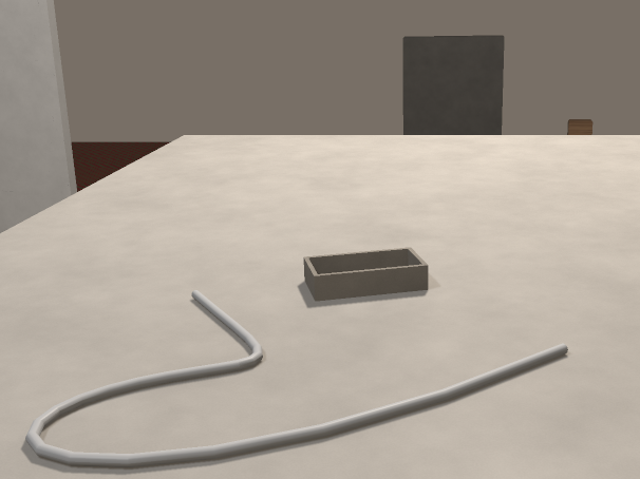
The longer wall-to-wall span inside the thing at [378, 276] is 7 centimetres.
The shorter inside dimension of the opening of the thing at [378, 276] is 4 centimetres.
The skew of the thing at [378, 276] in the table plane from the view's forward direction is 80°.
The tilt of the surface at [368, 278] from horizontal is 90°.
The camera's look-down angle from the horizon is 17°.
